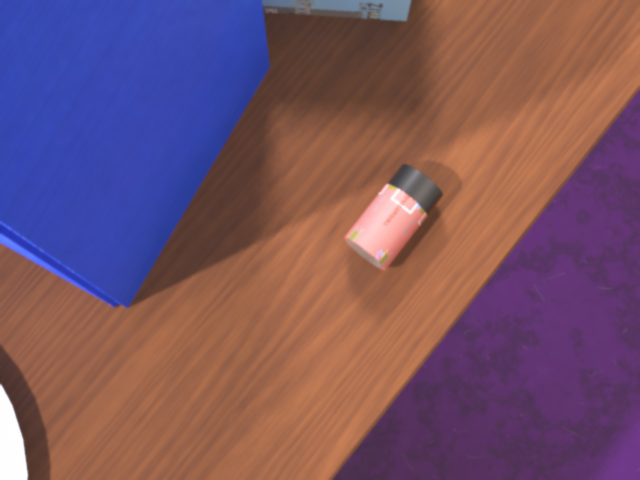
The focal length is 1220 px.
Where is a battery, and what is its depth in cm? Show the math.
Pixel: (394, 216)
Edges: (362, 256), (425, 175)
Span in the image = √((425 − 362)² + (256 − 175)²) = 103 px
Physical span ≈ 6.5 cm
Distance = focal length × physical span / span in the image = 1220 × 6.5 / 103 = 77.0 cm
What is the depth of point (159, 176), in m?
0.68
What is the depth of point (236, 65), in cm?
71.4
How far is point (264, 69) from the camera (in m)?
0.80
